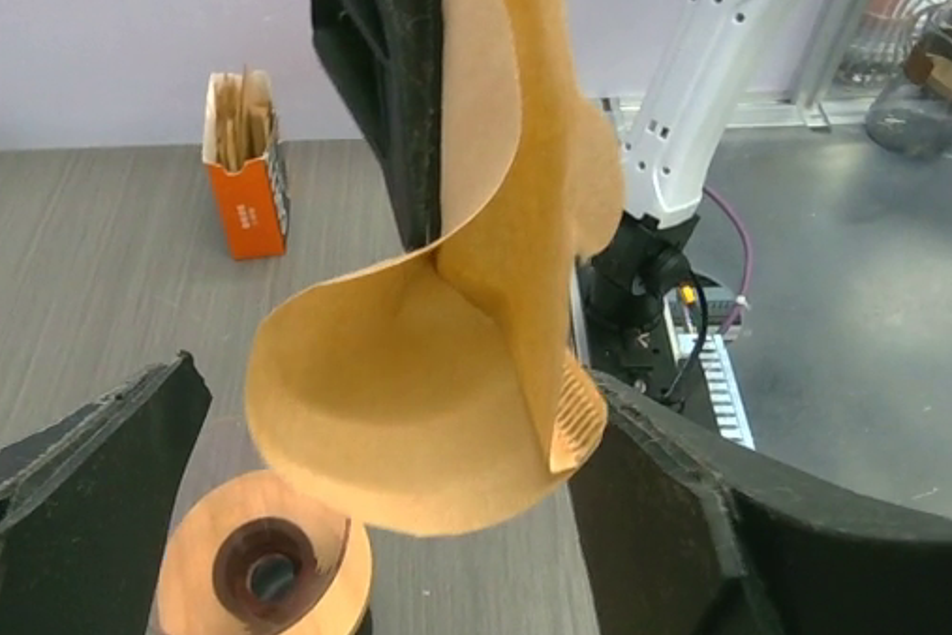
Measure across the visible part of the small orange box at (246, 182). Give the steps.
Real size ~ 18.1 cm
Endpoints: (229, 73), (258, 255)
Apparent size = sqrt((258 - 229)**2 + (255 - 73)**2) = 184 px
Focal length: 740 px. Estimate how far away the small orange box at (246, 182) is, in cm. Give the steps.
Depth = focal length * real size / apparent size = 740 * 18.1 / 184 = 72.8 cm
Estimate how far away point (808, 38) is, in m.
0.795
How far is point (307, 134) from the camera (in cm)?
86.9
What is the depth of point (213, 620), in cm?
39.2
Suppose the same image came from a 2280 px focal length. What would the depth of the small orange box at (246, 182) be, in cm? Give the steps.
Depth = focal length * real size / apparent size = 2280 * 18.1 / 184 = 224.3 cm
